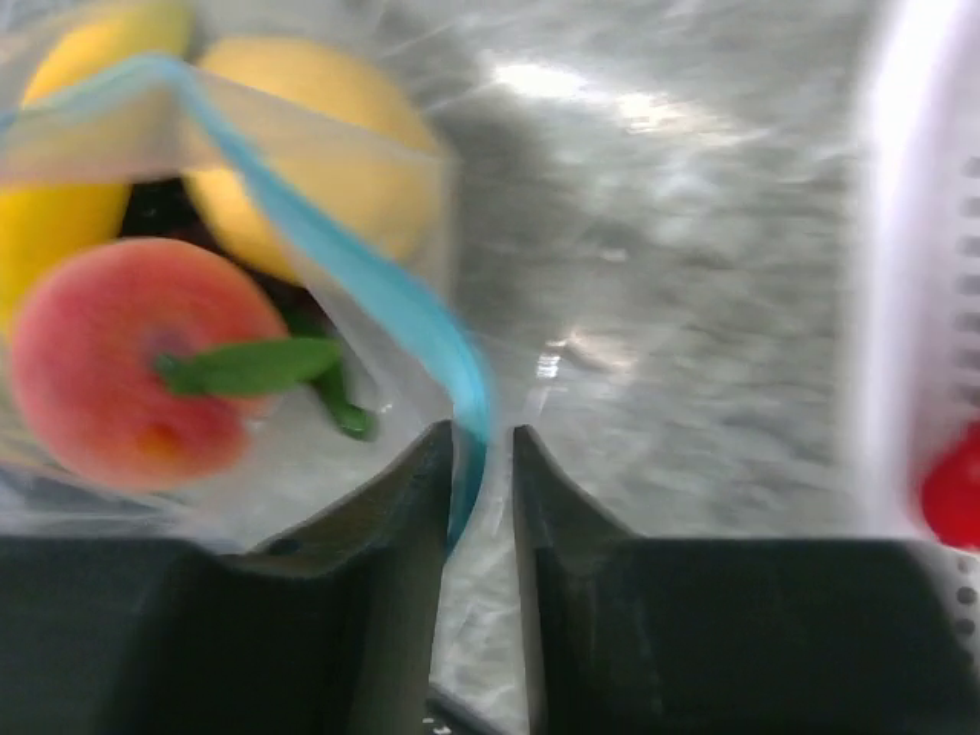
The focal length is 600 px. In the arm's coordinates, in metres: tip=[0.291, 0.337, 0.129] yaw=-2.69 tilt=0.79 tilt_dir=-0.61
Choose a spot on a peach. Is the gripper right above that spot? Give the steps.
Peach: pixel (124, 302)
Where the gripper would land: (612, 357)
Error right in the picture ≈ -0.097 m
Error up in the picture ≈ 0.031 m
Picture right, in the arm's axes = (cos(yaw), sin(yaw)) = (cos(-2.69), sin(-2.69)) = (-0.900, -0.436)
Picture up, in the arm's axes = (-sin(yaw), cos(yaw)) = (0.436, -0.900)
Move = error right · picture right + error up · picture up = -0.097 · (-0.900, -0.436) + 0.031 · (0.436, -0.900) = (0.101, 0.014) m
Target = tip + move = (0.291, 0.337) + (0.101, 0.014) = (0.392, 0.351) m
Distance to move = √(0.101² + 0.014²) = 0.102 m
Lined up (within 0.02 m)? 0.102 ≥ 0.02, so no
